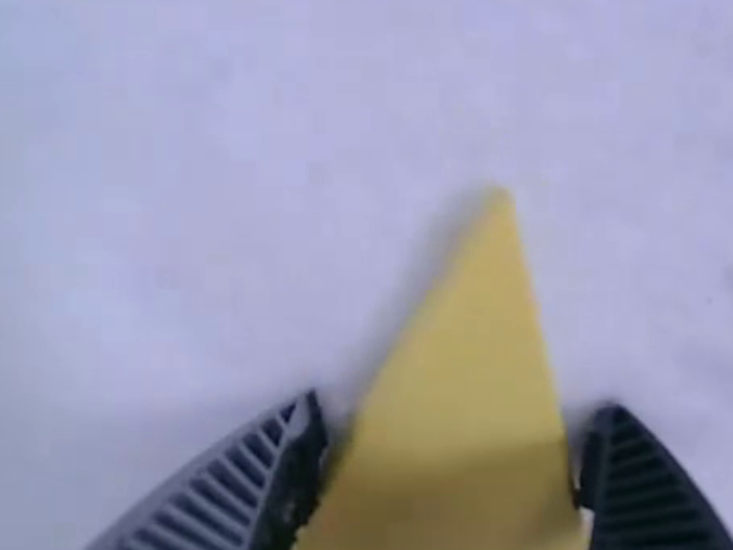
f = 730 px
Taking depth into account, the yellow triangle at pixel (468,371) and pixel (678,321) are 33 millimeters apart.
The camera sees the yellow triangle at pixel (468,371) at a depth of 113 millimeters.
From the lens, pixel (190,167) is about 106 millimeters away.
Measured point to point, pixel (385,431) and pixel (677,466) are 43 millimeters apart.
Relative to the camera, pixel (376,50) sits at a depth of 99 millimeters.
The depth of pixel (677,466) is 101 millimeters.
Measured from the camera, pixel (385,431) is 118 millimeters away.
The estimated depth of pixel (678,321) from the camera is 112 millimeters.
